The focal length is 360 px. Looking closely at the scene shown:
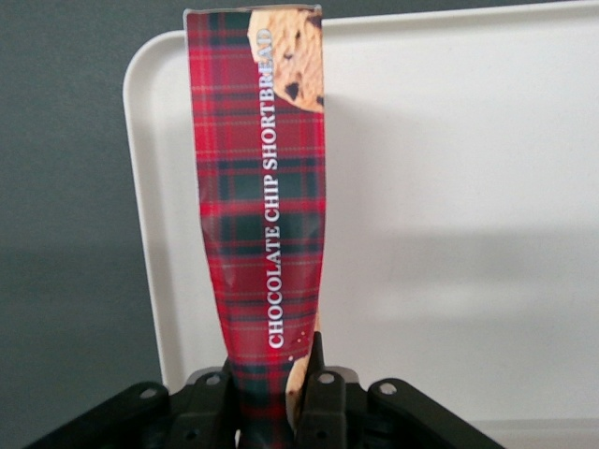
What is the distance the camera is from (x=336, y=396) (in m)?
0.106

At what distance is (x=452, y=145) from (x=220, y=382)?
0.171 metres

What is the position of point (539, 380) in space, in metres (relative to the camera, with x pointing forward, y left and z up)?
(0.227, -0.150, -0.095)

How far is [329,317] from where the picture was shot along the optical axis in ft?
0.746

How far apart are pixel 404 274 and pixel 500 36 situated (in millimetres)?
140

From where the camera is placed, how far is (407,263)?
218 millimetres

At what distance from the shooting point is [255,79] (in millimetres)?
102

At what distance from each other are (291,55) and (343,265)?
141 millimetres

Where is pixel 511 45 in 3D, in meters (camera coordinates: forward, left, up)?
(0.193, -0.112, 0.099)

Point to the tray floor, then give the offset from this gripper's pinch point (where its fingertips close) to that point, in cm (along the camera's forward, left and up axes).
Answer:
[467,235], offset (4.9, -10.9, 4.9)

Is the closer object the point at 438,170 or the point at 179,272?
the point at 438,170

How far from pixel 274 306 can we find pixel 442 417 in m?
0.054

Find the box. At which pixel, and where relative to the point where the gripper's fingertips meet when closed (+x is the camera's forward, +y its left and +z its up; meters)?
[261, 206], offset (-0.059, 0.000, 0.059)

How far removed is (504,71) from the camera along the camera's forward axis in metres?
0.196

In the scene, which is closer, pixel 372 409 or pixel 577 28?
pixel 372 409

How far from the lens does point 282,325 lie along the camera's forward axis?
10.9 centimetres

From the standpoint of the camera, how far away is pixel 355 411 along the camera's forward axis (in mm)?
106

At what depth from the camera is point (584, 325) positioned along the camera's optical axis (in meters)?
0.219

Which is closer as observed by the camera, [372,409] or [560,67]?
[372,409]
